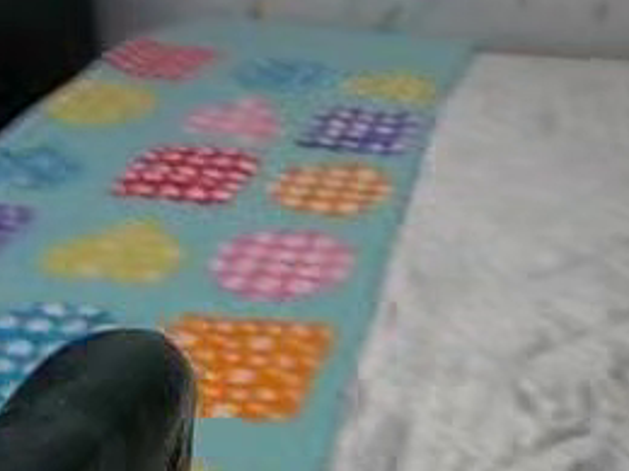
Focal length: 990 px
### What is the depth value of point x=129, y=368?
~3.7 inches

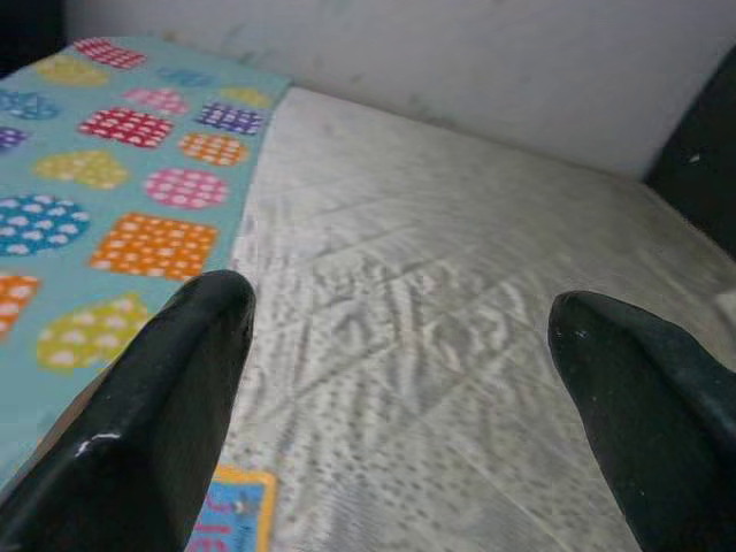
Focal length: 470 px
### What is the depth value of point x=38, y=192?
~24.4 inches

